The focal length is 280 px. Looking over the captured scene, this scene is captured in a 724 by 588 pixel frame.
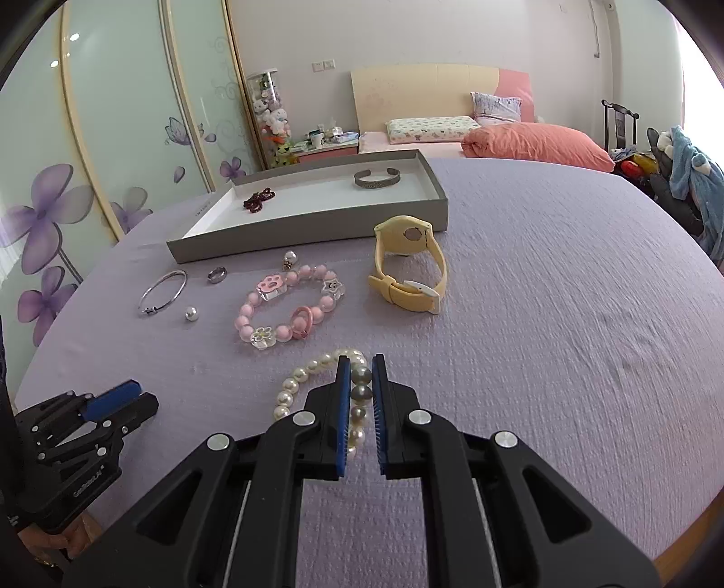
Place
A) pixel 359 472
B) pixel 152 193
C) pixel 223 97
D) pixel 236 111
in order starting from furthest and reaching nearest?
pixel 236 111 > pixel 223 97 > pixel 152 193 > pixel 359 472

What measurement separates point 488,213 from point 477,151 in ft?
3.953

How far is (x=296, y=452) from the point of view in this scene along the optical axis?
0.063 m

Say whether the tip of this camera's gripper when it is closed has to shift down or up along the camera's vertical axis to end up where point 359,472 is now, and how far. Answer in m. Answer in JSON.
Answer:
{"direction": "down", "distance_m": 0.052}

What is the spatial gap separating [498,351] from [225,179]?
1.949 m

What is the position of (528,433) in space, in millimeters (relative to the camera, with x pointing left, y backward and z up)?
(-88, -115, -74)

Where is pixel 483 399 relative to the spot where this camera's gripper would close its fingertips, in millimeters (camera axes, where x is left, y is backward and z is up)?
(-66, -6, -22)

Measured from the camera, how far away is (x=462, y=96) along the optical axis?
5.462ft

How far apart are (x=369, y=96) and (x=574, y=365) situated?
88.03 inches

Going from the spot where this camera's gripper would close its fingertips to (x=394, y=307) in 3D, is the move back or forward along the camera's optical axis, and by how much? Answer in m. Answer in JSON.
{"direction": "forward", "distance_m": 0.068}

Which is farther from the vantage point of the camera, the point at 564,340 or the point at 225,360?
the point at 225,360

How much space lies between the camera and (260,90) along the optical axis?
1610 mm

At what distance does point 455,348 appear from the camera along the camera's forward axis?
16.4 cm

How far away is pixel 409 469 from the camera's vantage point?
6.2 cm

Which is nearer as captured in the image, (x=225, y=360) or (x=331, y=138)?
(x=225, y=360)

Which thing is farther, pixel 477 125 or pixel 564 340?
pixel 477 125

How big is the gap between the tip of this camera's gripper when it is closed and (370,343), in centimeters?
4.9

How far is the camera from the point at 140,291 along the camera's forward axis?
27.7cm

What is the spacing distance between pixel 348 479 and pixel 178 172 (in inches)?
64.51

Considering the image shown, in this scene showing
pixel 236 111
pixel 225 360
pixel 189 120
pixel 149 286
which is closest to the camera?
pixel 225 360

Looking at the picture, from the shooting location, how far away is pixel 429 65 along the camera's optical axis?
5.056 ft

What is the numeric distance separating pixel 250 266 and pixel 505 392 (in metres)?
0.246

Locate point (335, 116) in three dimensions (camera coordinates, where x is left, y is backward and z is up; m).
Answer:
(0.210, -1.909, 1.423)

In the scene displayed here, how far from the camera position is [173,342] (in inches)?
7.92

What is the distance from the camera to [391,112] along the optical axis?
181.8 cm

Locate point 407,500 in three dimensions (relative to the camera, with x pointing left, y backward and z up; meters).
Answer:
(-0.022, -0.103, -0.097)

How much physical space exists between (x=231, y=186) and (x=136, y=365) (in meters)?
0.353
